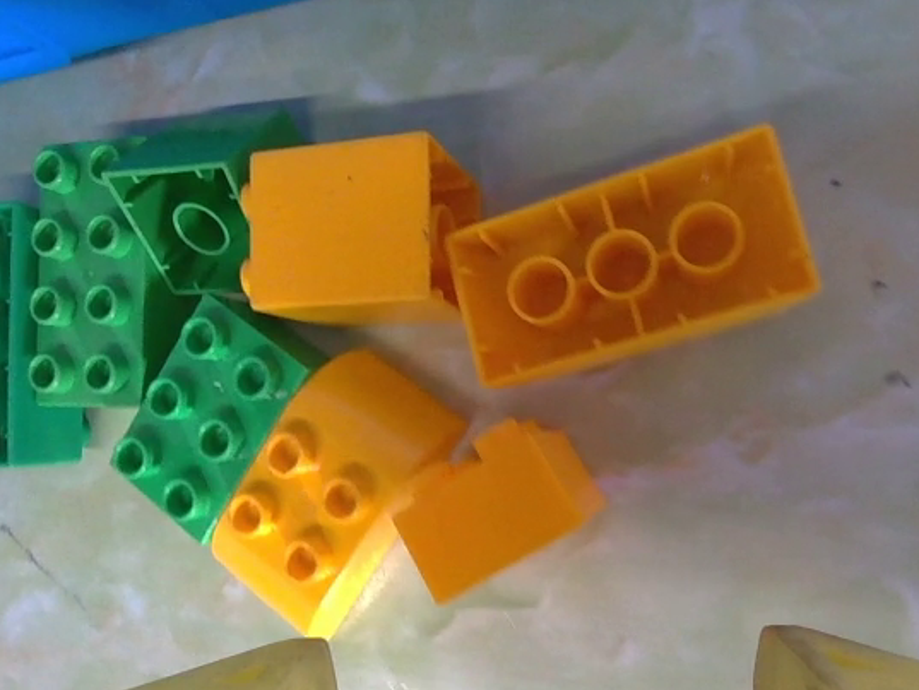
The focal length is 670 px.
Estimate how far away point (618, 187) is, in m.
0.125
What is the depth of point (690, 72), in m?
0.143
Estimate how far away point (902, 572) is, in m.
0.132
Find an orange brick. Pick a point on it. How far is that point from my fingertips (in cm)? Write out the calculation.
Where the fingertips would meet: pixel (544, 664), depth ~ 9.3 cm
Orange brick: pixel (685, 247), depth ~ 12.5 cm
Forward = object depth - fingertip depth = 12.5 - 9.3 = 3.2 cm
Right of the fingertips ~ 2.7 cm
Down from the fingertips ~ -6.6 cm
Distance = sqrt(forward**2 + right**2 + down**2) = sqrt(3.2**2 + 2.7**2 + (-6.6)**2) = 7.8 cm
